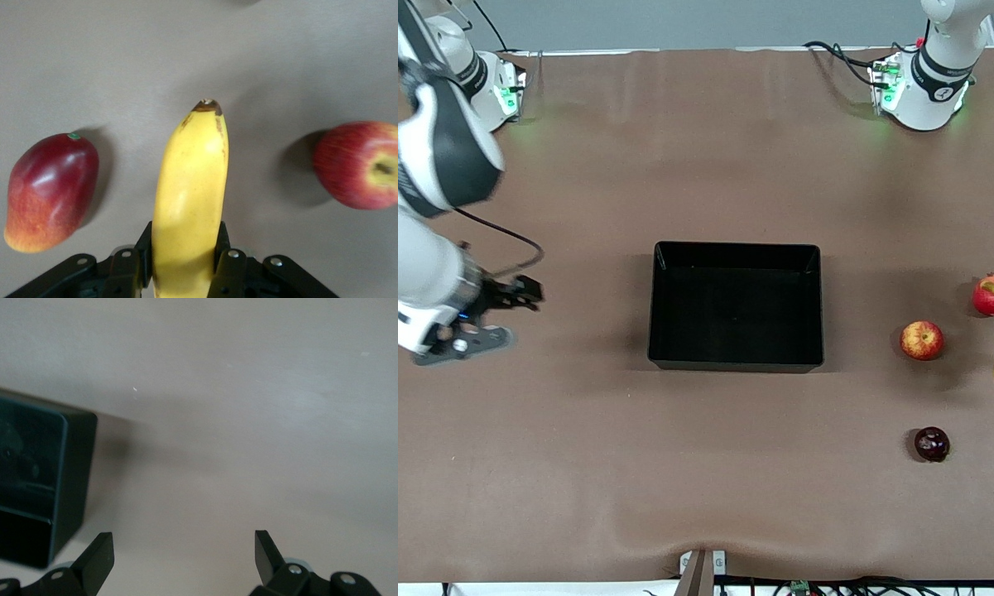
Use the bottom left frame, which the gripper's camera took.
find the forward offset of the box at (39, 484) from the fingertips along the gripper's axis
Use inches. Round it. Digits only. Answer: 9
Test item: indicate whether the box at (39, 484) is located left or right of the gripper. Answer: left
